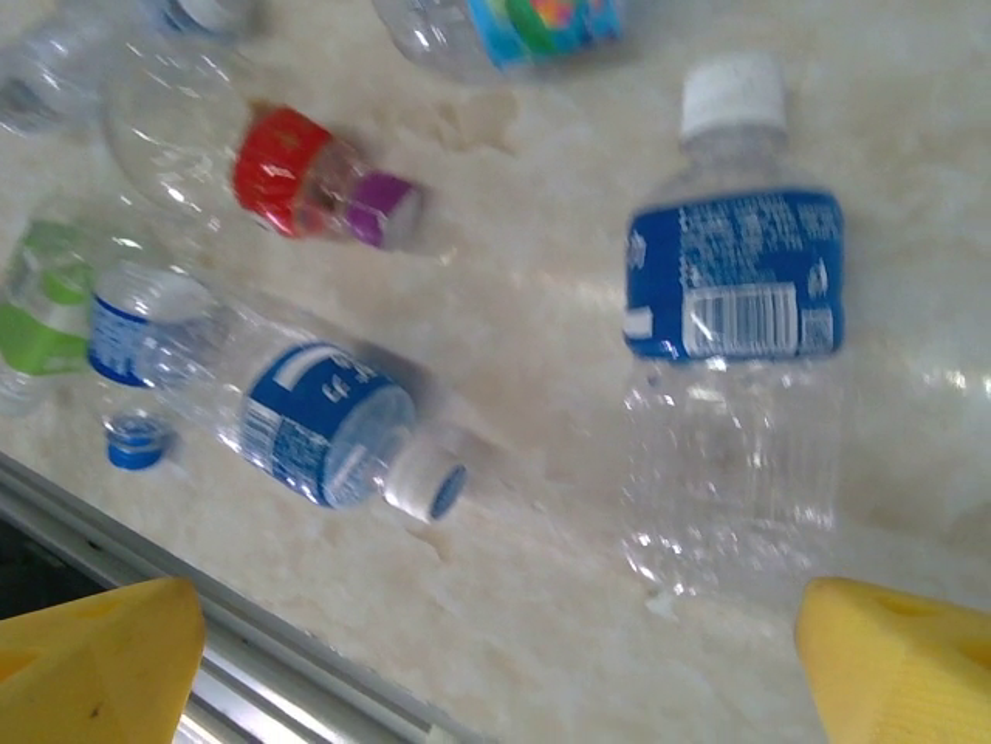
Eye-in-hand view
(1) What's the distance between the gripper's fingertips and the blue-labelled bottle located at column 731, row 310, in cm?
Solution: 11.1
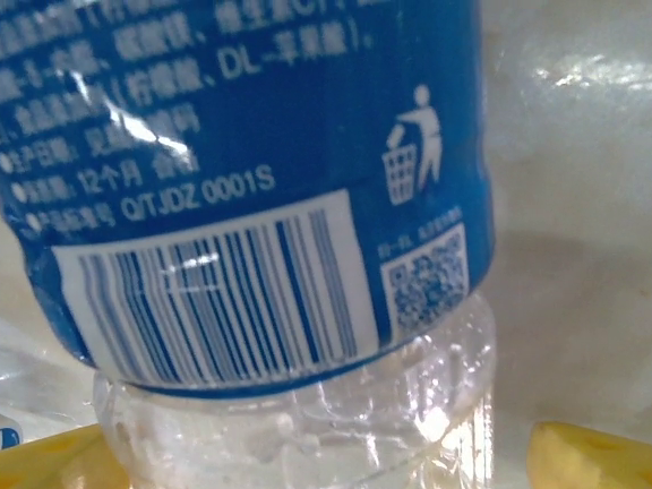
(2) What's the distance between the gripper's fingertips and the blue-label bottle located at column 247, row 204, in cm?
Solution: 6.3
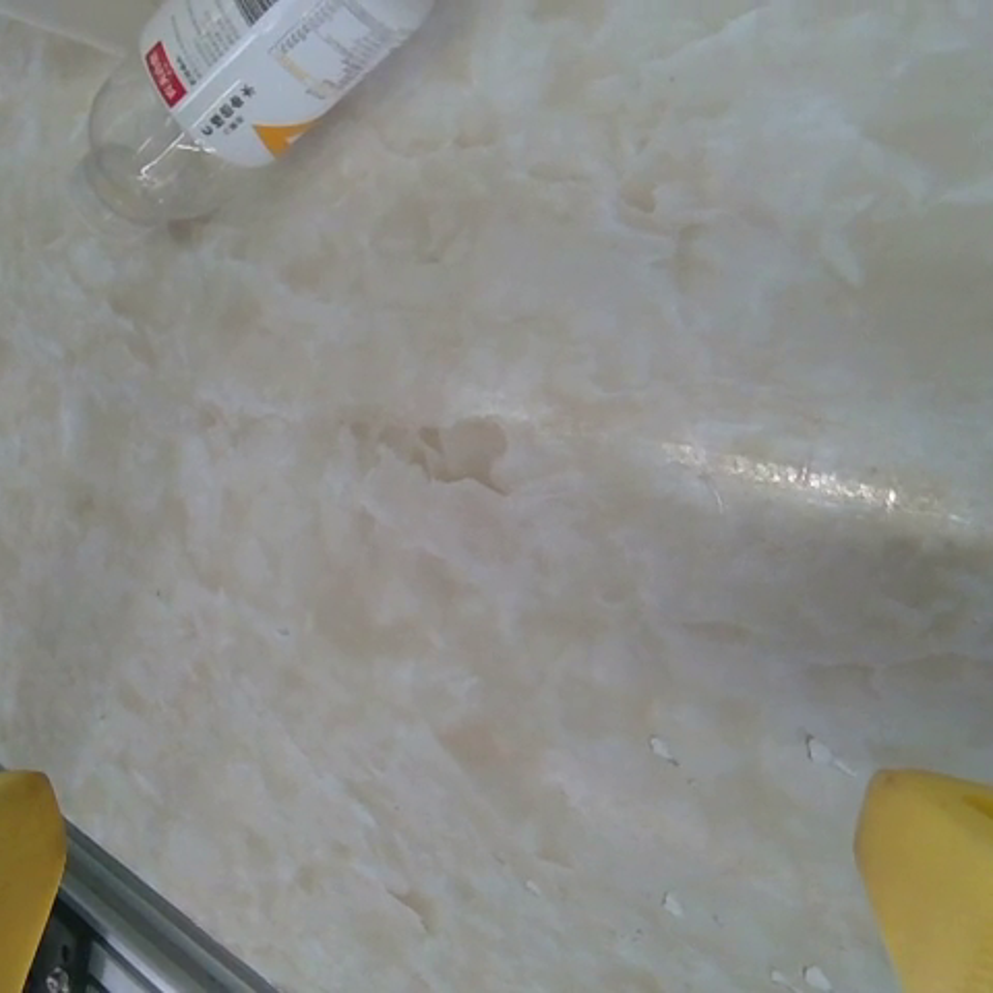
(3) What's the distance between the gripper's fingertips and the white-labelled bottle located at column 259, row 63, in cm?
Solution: 28.6
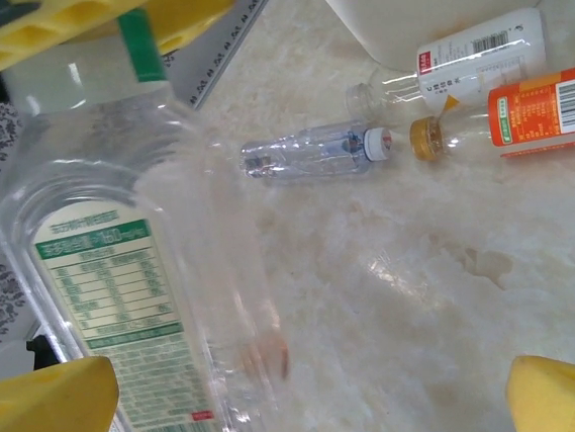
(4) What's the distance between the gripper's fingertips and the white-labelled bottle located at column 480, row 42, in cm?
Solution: 33.6
